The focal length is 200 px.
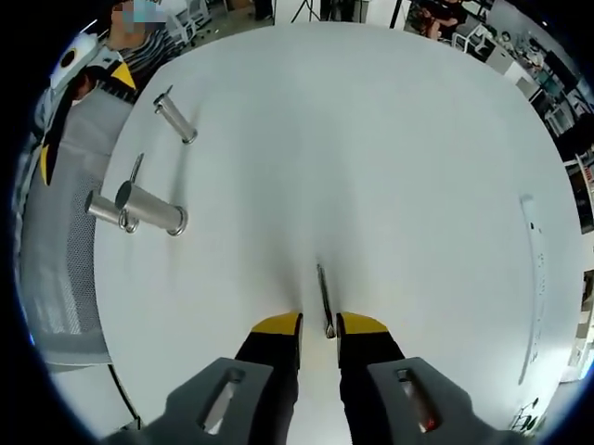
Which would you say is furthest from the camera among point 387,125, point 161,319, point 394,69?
point 394,69

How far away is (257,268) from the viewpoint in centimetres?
13.0

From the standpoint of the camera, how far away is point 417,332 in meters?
0.12

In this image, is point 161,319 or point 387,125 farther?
point 387,125

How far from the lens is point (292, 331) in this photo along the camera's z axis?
8.6cm

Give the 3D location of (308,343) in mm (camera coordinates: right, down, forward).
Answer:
(-1, 79, 117)

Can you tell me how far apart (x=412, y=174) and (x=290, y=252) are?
0.12 meters

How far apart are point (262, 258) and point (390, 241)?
0.09 meters

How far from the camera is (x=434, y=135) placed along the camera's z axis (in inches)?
6.12

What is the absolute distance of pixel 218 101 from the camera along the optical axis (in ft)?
0.56

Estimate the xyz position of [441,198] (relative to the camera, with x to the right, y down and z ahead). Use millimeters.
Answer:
(112, -24, 139)

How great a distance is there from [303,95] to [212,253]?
0.556 ft

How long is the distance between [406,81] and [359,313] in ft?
0.88

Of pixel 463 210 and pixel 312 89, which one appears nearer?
pixel 463 210

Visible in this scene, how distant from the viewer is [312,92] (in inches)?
6.63

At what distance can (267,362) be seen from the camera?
63mm

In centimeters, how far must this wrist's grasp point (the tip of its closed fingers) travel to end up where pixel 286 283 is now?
3.1

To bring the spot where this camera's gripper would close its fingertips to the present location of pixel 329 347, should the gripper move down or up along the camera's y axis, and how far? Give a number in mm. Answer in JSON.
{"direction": "down", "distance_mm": 20}

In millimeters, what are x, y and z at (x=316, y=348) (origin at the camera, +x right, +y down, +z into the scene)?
(5, 83, 116)

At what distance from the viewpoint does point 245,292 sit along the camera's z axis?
126 mm

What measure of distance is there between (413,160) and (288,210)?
0.12m

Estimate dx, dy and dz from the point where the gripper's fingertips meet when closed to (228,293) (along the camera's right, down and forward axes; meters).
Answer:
(-0.061, -0.015, 0.000)

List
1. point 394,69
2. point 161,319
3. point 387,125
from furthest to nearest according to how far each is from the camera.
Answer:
point 394,69, point 387,125, point 161,319

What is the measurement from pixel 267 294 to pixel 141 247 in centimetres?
13.3

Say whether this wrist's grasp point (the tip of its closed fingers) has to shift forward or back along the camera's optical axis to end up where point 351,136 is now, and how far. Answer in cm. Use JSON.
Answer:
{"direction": "forward", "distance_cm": 2.8}

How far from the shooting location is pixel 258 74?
0.18 meters

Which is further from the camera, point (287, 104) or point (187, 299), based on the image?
point (287, 104)
